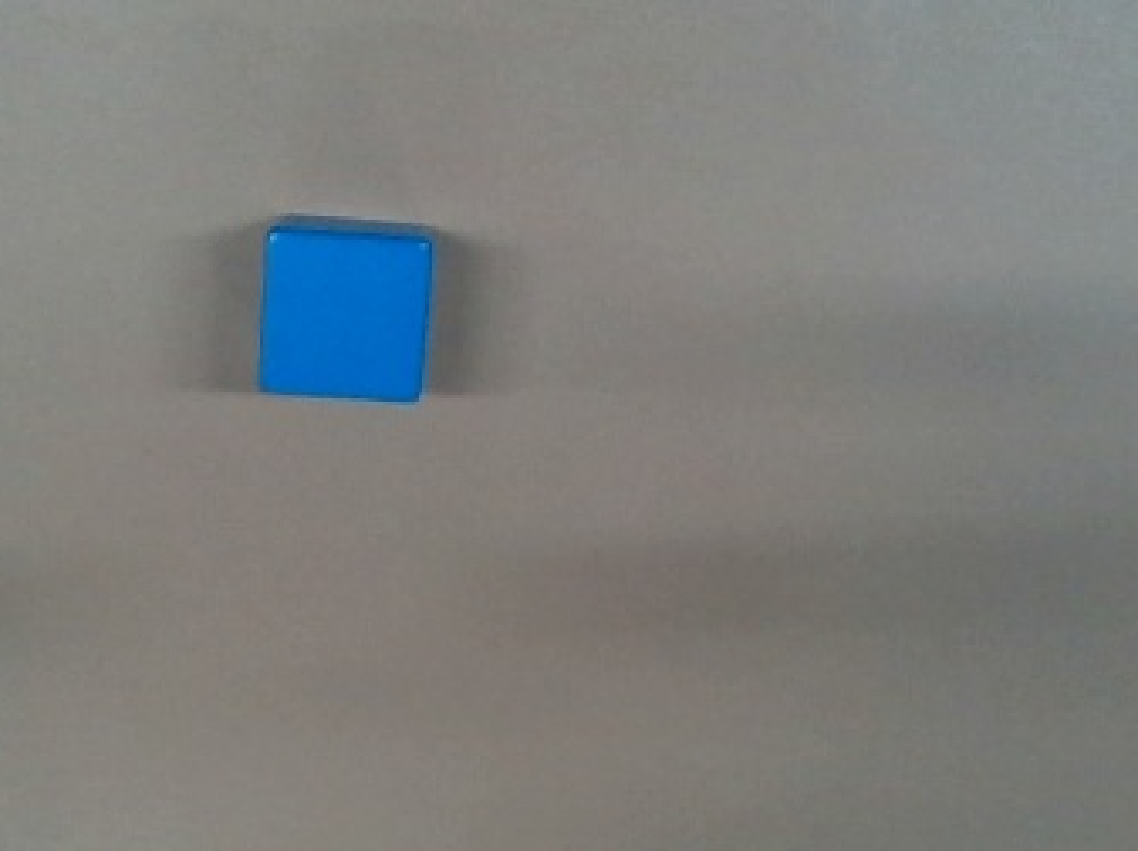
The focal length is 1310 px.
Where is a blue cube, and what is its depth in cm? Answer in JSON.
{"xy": [349, 308], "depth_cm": 38.8}
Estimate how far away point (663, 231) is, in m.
0.434
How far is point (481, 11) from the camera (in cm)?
41.5
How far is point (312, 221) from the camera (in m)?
0.428
